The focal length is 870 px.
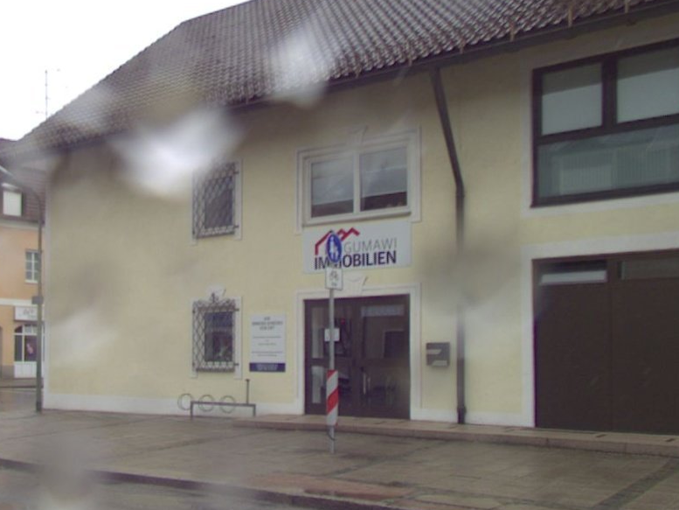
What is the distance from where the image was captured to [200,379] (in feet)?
58.3

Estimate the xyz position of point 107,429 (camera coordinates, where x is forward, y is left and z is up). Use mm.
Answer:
(15547, 4246, -3139)

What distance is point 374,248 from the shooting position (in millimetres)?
16034

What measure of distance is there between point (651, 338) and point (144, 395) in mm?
9916

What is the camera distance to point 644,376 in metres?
13.7

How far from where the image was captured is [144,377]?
1854 cm

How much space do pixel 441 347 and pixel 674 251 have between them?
3.59 metres

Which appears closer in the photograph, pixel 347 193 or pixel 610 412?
pixel 610 412

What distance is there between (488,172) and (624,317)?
3.02m

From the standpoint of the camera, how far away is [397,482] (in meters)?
10.1

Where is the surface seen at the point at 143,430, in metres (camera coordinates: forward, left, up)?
(15.75, 3.59, -3.16)

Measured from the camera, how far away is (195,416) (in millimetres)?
17699

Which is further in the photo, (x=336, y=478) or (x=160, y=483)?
(x=160, y=483)

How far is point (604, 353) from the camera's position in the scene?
1406cm

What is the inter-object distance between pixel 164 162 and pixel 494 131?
23.4 ft

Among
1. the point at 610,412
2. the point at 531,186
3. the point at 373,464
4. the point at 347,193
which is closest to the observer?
the point at 373,464

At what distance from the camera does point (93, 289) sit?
1957 centimetres

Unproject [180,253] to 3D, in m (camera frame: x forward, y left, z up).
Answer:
(18.33, 3.35, 0.05)

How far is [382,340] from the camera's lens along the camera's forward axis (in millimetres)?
21224

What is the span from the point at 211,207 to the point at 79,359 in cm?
481

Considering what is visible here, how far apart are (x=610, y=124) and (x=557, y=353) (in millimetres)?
3389

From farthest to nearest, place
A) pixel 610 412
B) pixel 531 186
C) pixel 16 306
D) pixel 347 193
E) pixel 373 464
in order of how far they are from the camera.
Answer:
1. pixel 16 306
2. pixel 347 193
3. pixel 531 186
4. pixel 610 412
5. pixel 373 464

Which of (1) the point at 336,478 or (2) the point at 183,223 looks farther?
(2) the point at 183,223
